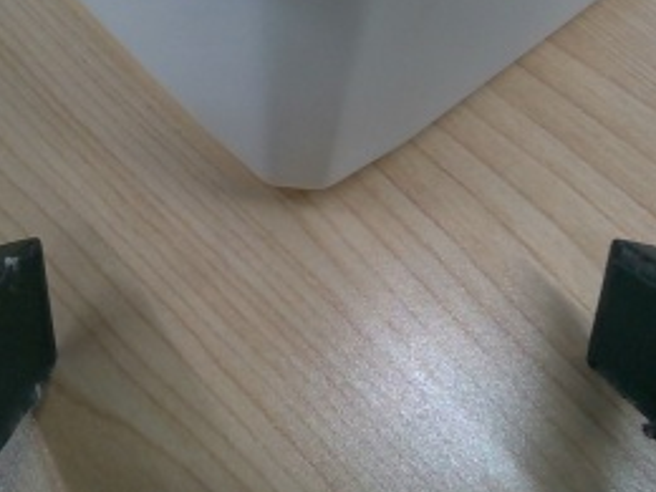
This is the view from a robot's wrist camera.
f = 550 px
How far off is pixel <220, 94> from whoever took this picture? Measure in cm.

The camera is 8.1cm from pixel <220, 94>.

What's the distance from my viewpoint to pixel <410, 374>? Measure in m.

Roughly 0.099m.

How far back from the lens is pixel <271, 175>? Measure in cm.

8.9cm, roughly.

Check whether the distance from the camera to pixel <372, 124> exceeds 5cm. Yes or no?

yes

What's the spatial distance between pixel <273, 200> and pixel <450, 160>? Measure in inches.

It's about 1.5in.

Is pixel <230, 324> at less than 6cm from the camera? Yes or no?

no

